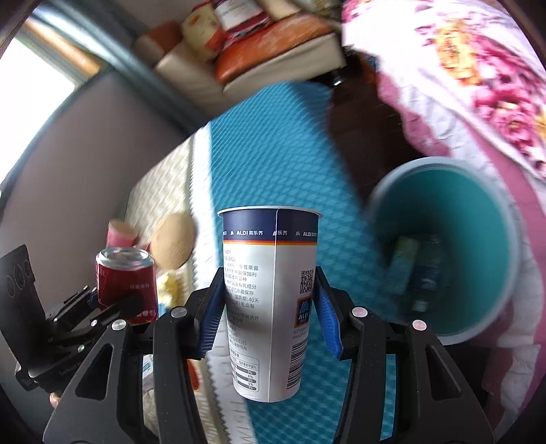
The camera sees the spot at (417, 85) at a depth of 295 mm.
Measured point to point, the can at (125, 280) and the spot at (258, 141) are 262 mm apart.
The distance separating the spot at (284, 159) and the spot at (147, 137) is roughly 915 mm.
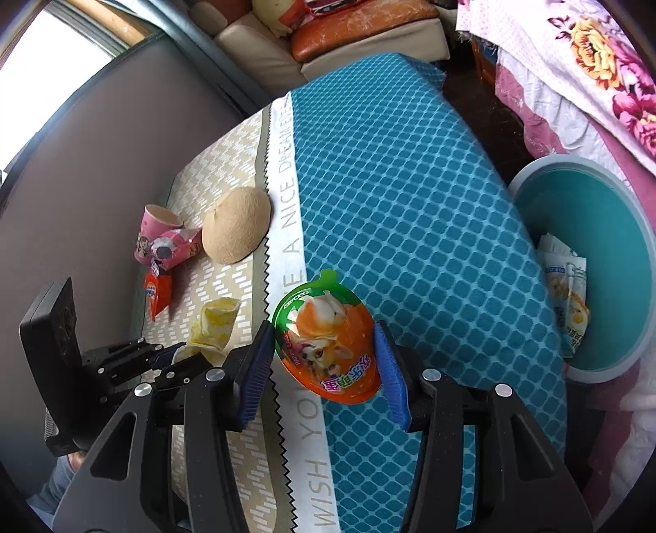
The camera sees the spot at (272, 96) at a depth of 917 mm.
Measured point to point, the spot at (114, 331) and the spot at (166, 83) are 873 mm apart.
The distance separating the spot at (280, 305) and the spot at (342, 373) is roughly 45 mm.
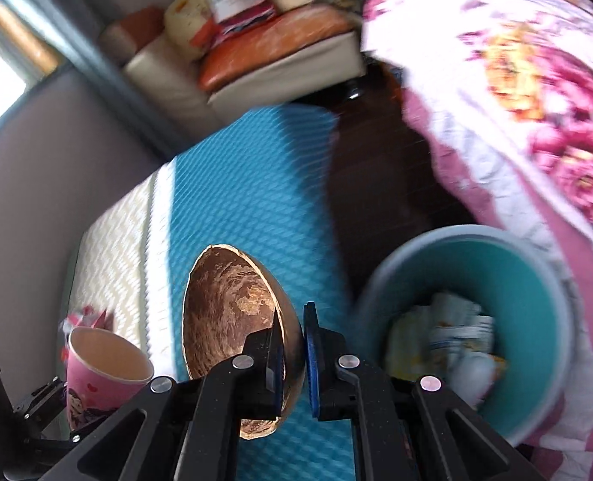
The camera sees the brown coconut-shell bowl at (229, 312) at a depth of 151 mm.
Measured point to point, the brown coconut-shell bowl at (229, 312) and the spot at (300, 218) are 121 mm apart.
The distance separating the spot at (199, 42) and the spot at (447, 114) is roughly 1170 mm.
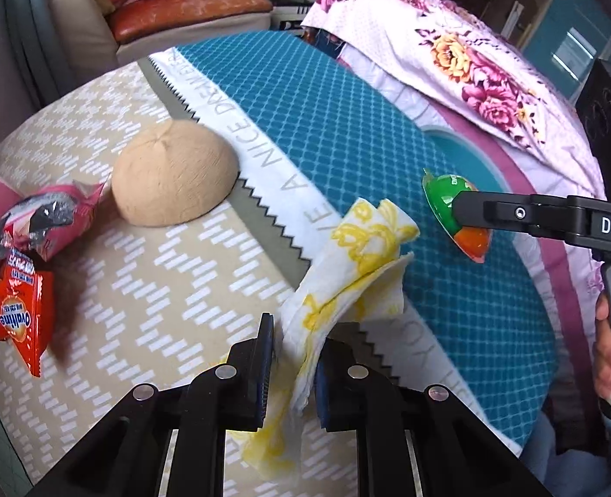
The camera sees the spot at (484, 266) at a depth of 206 mm.
Measured point to point, the floral blanket at (470, 60) and the tan half coconut shell at (175, 173) are 574 mm apart.
The distance separating the spot at (131, 392) and the spot at (484, 266) is roughly 265 mm.
